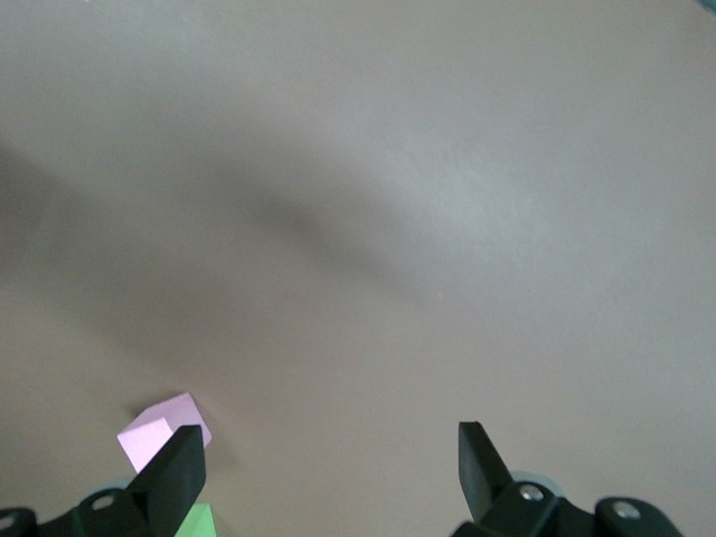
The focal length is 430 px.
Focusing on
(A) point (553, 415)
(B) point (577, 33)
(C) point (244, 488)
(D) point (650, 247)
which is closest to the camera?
(B) point (577, 33)

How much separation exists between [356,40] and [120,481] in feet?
1.888

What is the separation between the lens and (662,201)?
42.5 centimetres

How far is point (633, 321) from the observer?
0.450m

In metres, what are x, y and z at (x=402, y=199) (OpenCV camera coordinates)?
(0.042, -0.072, 0.442)

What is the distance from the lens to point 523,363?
1.531 ft

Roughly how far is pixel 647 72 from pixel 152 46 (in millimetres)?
480

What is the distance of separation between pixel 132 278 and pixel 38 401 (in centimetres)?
20.4

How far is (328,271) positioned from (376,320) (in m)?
0.074

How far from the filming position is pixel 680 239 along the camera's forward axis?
1.413ft

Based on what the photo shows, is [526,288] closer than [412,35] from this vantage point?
No

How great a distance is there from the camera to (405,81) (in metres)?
0.420

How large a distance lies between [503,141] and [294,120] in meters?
0.209

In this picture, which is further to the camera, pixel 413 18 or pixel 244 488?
pixel 244 488

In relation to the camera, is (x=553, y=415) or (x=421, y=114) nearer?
(x=421, y=114)

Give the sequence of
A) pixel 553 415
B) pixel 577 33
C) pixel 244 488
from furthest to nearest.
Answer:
pixel 244 488 > pixel 553 415 > pixel 577 33

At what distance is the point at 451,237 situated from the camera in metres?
0.446

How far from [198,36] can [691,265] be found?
54.6cm

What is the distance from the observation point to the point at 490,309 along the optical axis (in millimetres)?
458

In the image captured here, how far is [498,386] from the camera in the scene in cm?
47.4

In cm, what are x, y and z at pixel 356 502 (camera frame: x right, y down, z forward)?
(-0.5, 27.8, 51.4)

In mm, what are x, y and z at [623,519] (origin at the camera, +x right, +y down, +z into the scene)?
(55, 52, 89)

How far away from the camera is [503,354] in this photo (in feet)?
1.530
